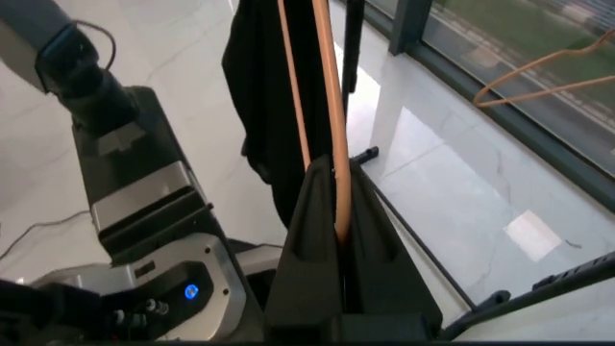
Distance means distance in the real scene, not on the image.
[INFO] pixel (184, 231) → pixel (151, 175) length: 3.9 inches
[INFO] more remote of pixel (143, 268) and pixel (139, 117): Pixel (139, 117)
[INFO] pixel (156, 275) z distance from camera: 15.0 inches
